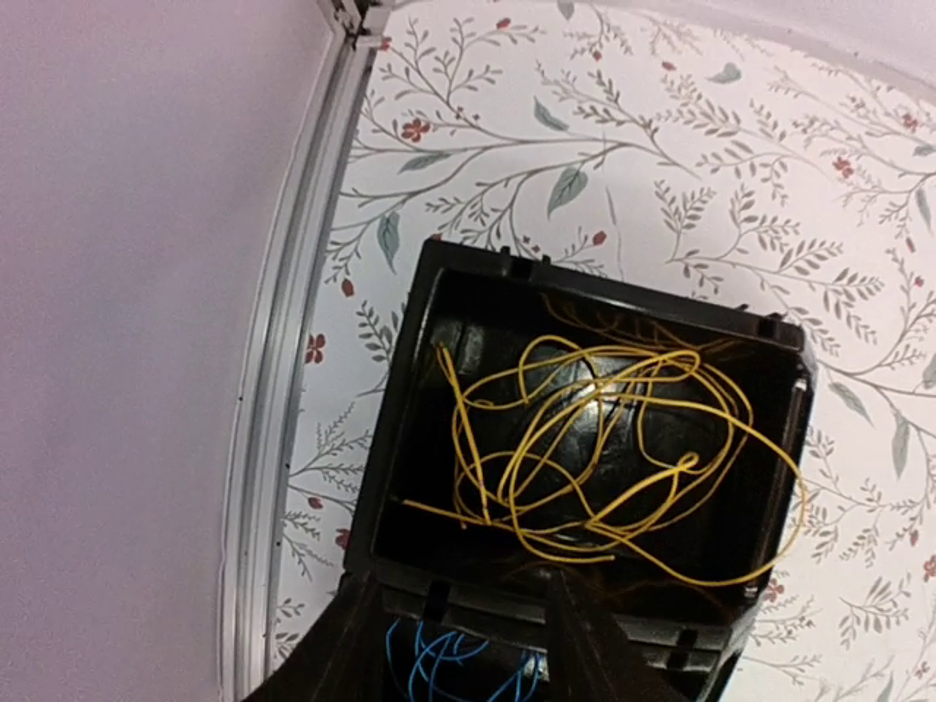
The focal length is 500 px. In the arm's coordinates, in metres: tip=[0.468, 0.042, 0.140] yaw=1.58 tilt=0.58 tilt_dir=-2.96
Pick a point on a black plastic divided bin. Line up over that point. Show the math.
Black plastic divided bin: at (417, 338)
Spot straight below the gripper: (496, 493)
Offset right in the image: about -0.023 m
Offset up in the image: about 0.062 m
Image right, in the arm's axes = (cos(yaw), sin(yaw)) = (cos(1.58), sin(1.58)) = (-0.009, 1.000)
Image up, in the arm's axes = (-sin(yaw), cos(yaw)) = (-1.000, -0.009)
Move = offset right * image right + offset up * image up = -0.023 * (-0.009, 1.000) + 0.062 * (-1.000, -0.009) = (-0.062, -0.024) m
Goal = tip + move = (0.468, 0.042) + (-0.062, -0.024) = (0.406, 0.018) m
Distance to move = sqrt((-0.062)^2 + (-0.024)^2) = 0.066 m
Lined up before the move (within 0.02 m)? 0.066 >= 0.02, so no
